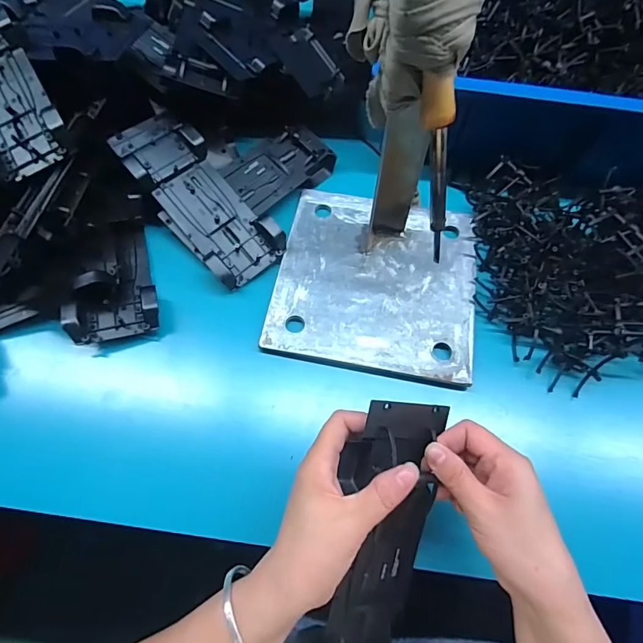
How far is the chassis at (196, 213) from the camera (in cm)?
42.6
